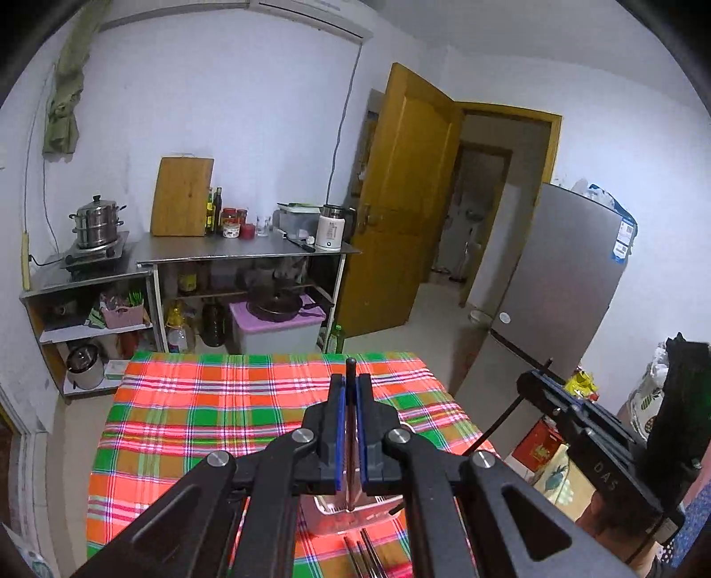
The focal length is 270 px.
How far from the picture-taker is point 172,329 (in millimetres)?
1295

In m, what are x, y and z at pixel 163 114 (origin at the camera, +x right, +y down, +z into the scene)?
(-1.008, -1.050, 0.895)

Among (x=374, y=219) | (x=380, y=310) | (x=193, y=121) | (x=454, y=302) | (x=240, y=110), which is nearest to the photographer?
(x=193, y=121)

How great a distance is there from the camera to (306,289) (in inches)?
72.81

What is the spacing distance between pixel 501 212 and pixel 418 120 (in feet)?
5.593

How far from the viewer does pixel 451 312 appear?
295.5cm

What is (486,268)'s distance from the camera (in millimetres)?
2887

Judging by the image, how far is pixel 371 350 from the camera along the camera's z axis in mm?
1978

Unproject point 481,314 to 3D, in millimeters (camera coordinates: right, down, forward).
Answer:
(1478, 38, 2883)

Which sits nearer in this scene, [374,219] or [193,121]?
[193,121]

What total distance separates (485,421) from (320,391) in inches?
45.10

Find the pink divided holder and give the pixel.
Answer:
[337,511]

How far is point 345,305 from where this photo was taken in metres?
1.845

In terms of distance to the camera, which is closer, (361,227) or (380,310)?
(361,227)

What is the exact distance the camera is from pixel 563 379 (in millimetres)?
934

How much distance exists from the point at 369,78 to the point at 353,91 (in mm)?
192

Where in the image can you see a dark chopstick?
(351, 427)

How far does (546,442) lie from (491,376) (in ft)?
1.760

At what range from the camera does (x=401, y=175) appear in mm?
1609
